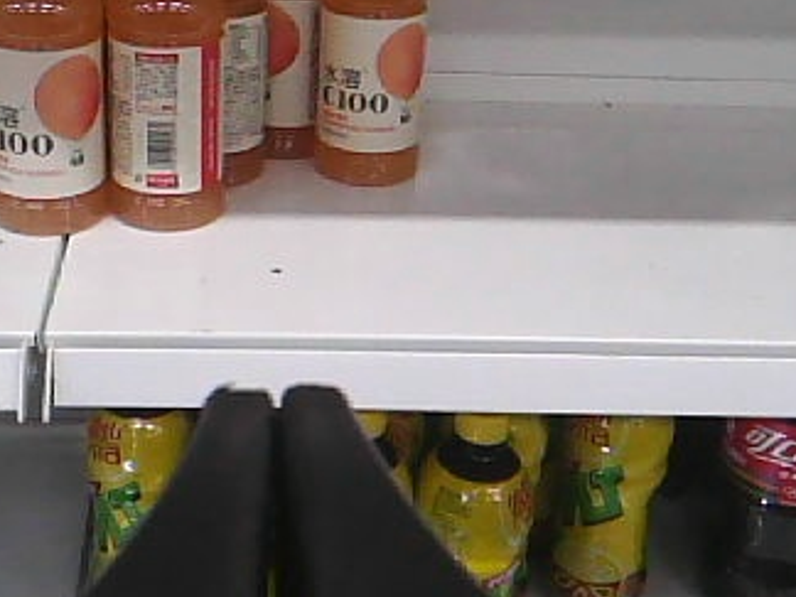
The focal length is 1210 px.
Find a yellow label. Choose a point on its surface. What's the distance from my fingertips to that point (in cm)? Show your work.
Where the fingertips would meet: pixel (270, 477), depth ≈ 12.0 cm
Yellow label: pixel (615, 455), depth ≈ 75.8 cm
Ahead = object depth − fingertip depth = 75.8 − 12.0 = 63.8 cm
Right of the fingertips ≈ 21.5 cm
Down from the fingertips ≈ 14.6 cm
Distance = √(ahead² + right² + down²) = √(63.8² + 21.5² + 14.6²) = 68.9 cm
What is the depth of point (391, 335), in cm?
57.3
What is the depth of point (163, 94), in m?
0.630
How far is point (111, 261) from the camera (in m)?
0.631
